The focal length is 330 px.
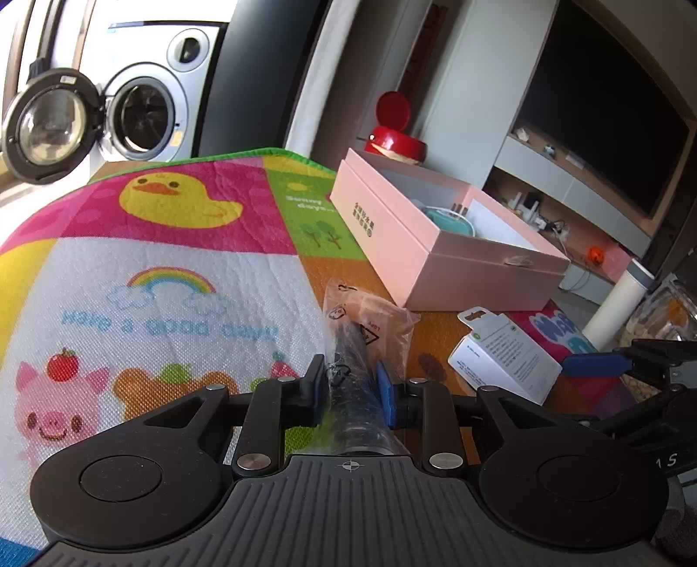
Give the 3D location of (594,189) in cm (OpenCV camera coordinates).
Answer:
(168.9, -68.0, 170.9)

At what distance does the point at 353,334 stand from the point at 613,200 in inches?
106.45

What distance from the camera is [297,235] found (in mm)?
285

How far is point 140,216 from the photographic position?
22.3 centimetres

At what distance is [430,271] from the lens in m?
0.23

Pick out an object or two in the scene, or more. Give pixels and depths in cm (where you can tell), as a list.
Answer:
- cartoon mat (174, 271): 19.0 cm
- clear plastic bag (370, 316)
- white bottle (619, 301): 46.8 cm

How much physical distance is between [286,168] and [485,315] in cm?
32.3

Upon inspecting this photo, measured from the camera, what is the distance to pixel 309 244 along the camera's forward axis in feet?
0.91

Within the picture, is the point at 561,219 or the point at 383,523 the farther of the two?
the point at 561,219

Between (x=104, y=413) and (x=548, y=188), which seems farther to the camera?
(x=548, y=188)

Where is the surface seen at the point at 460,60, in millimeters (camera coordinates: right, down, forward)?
(568, -1168, 1310)

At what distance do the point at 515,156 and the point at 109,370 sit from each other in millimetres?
1981

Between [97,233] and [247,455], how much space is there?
0.22m

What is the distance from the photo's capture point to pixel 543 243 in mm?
323

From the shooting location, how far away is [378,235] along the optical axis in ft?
0.90

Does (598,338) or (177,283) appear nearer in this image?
(177,283)

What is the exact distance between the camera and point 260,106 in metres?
1.06

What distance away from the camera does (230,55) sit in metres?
0.93
